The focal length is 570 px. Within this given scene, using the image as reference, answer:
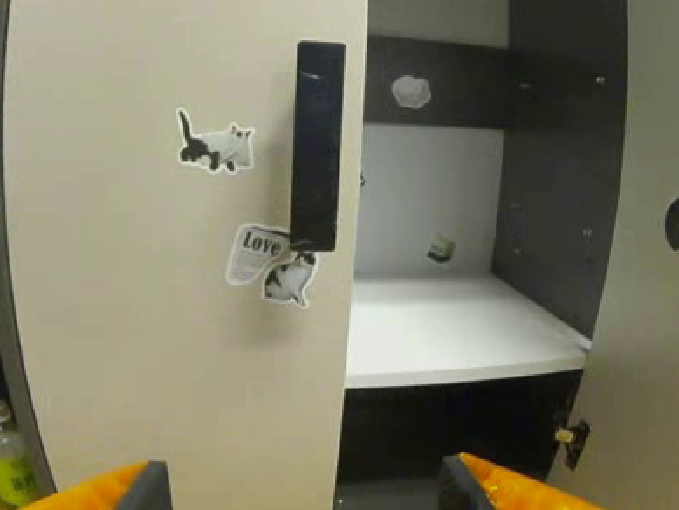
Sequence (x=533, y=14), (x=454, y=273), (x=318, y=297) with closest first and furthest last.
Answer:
(x=318, y=297) → (x=533, y=14) → (x=454, y=273)

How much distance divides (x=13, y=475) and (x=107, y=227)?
40.5cm

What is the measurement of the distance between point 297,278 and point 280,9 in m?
0.209

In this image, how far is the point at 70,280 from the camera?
364mm

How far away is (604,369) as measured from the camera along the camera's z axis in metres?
0.465

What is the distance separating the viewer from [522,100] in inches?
24.65

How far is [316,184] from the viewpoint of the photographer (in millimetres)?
337

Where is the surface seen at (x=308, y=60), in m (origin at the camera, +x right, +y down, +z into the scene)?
(-0.018, -0.130, 0.310)

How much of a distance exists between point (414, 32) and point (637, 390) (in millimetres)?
510

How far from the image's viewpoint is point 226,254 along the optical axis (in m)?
0.376

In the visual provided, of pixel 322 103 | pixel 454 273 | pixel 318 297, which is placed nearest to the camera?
pixel 322 103

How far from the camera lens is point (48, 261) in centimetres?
35.8

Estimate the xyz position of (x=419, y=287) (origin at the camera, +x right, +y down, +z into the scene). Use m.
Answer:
(0.101, 0.047, 0.692)

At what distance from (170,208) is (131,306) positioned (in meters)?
0.087

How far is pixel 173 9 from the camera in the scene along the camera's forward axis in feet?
1.054

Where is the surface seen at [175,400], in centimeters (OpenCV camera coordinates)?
(-12.4, 13.0, 40.6)

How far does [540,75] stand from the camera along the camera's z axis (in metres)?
0.578

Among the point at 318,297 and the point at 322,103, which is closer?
the point at 322,103

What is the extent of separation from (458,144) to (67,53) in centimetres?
48.0

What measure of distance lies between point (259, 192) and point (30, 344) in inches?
8.69

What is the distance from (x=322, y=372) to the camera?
0.413m

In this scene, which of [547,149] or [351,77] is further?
[547,149]

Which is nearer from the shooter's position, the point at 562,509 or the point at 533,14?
the point at 562,509
